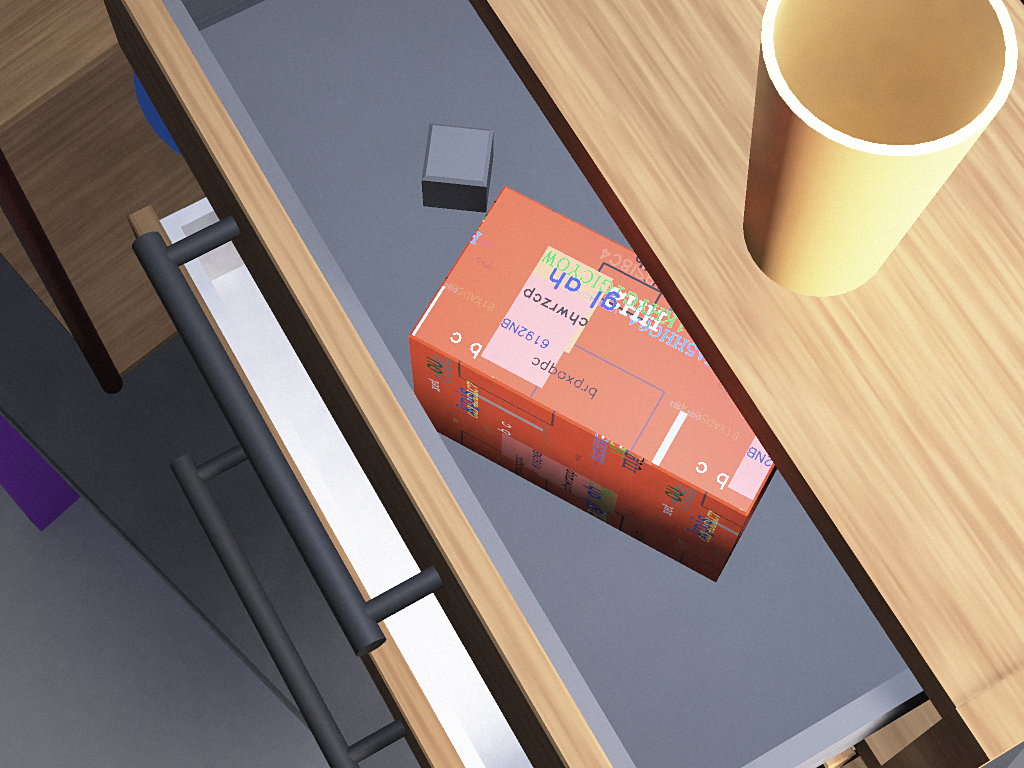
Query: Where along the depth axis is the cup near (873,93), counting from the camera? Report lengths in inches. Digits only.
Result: 20.7
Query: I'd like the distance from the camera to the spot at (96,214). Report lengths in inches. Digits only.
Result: 45.0
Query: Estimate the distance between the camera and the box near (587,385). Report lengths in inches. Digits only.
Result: 22.1
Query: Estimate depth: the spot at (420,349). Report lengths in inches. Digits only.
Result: 22.5
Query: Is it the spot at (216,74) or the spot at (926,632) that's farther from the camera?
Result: spot at (216,74)
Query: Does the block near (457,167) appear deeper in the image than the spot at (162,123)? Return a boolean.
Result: false
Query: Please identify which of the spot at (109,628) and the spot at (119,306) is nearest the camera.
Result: spot at (119,306)
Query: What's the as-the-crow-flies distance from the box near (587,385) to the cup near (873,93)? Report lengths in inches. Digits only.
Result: 4.9
